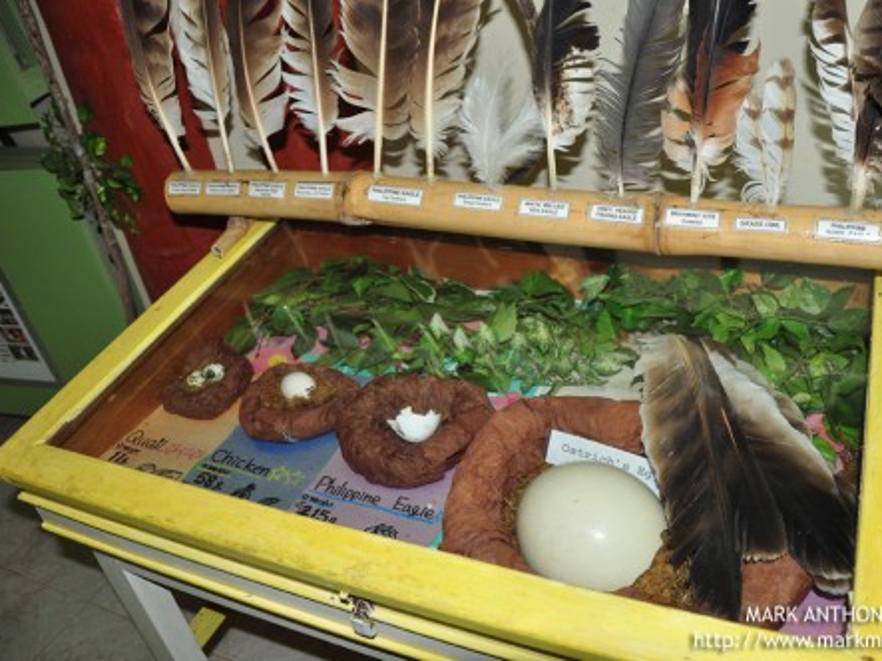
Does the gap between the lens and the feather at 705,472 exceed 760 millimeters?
yes
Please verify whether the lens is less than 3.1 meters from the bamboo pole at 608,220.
yes
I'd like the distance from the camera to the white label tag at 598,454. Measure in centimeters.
about 126.6 centimeters
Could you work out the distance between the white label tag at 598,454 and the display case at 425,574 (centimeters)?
about 28.0 centimeters
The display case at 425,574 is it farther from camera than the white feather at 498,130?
no
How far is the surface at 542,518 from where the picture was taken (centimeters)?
about 117.5 centimeters
